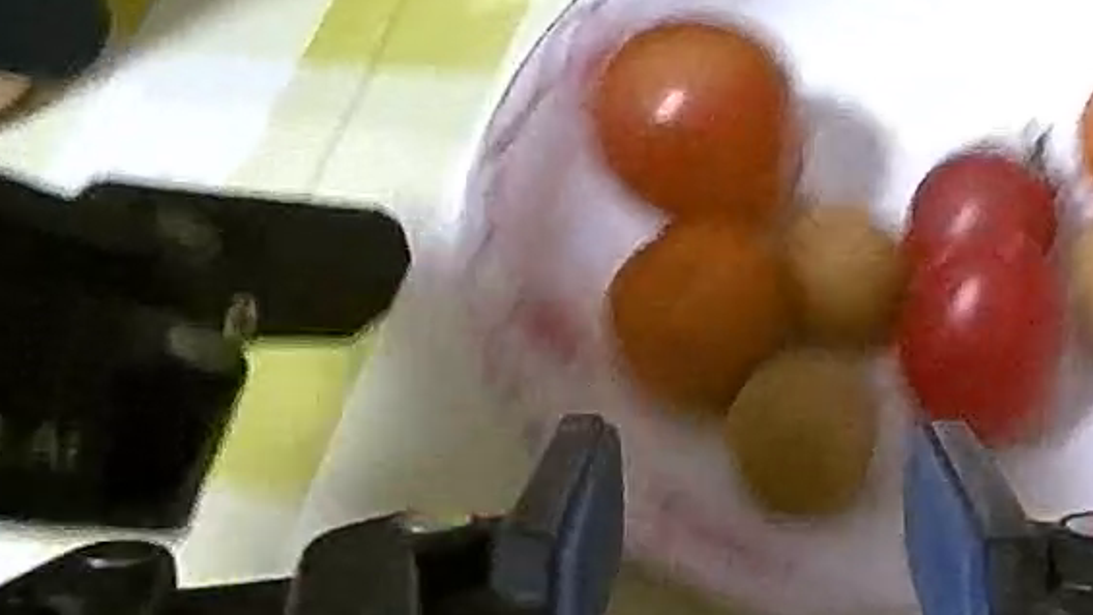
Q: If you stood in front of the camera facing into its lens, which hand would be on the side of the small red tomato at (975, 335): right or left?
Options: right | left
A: left
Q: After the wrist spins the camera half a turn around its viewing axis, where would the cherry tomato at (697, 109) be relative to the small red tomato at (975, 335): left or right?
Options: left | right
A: right
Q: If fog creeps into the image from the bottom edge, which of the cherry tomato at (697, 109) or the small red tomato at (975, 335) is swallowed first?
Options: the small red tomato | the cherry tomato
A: the small red tomato
